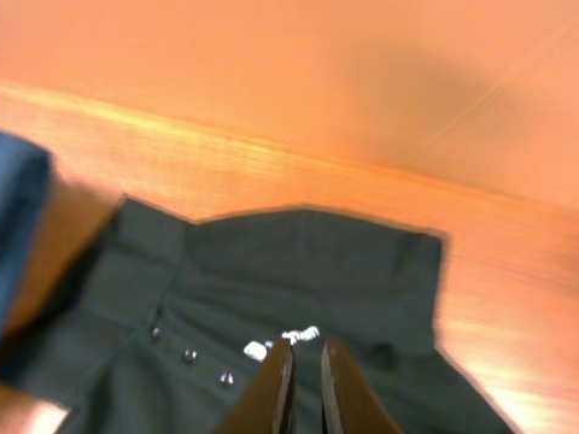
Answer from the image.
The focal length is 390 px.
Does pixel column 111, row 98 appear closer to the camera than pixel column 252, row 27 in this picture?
no
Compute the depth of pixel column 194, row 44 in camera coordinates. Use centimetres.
The camera is 32.2 centimeters from pixel column 194, row 44.
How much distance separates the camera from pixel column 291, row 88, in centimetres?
Estimated at 35.4 centimeters.
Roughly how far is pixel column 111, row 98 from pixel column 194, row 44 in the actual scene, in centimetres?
Close to 14.4 centimeters.
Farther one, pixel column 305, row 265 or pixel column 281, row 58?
Pixel column 305, row 265 sits farther back.
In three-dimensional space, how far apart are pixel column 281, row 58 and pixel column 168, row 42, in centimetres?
~9.4 centimeters
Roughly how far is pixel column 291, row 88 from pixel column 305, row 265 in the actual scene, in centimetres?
Around 17.6 centimeters, point to point.
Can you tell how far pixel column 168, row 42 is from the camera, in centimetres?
Looks like 32.6 centimeters.
